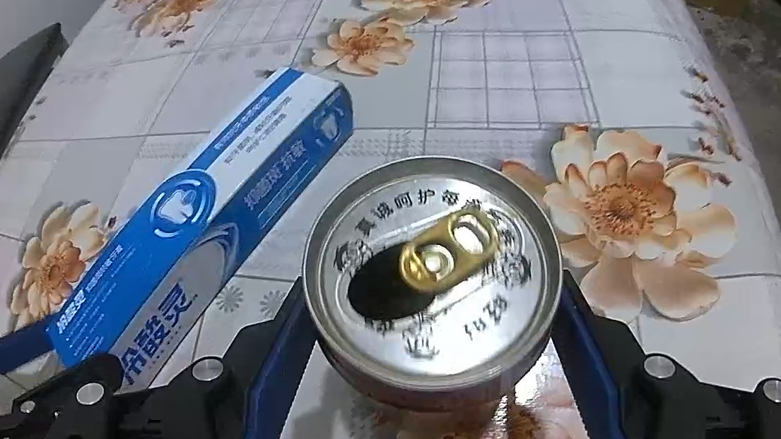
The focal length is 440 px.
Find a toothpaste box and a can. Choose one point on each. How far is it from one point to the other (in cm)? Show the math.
Toothpaste box: pixel (196, 227), depth ≈ 17.1 cm
Can: pixel (464, 231), depth ≈ 10.6 cm
Difference in the image plane ≈ 11.1 cm
Depth difference = 17.1 - 10.6 = 6.5 cm
Straight-line distance = √(difference in the image plane² + depth difference²) = √(11.1² + 6.5²) = 12.9 cm
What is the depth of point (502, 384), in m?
0.089
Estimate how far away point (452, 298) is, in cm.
9.6
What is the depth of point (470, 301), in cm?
9.6
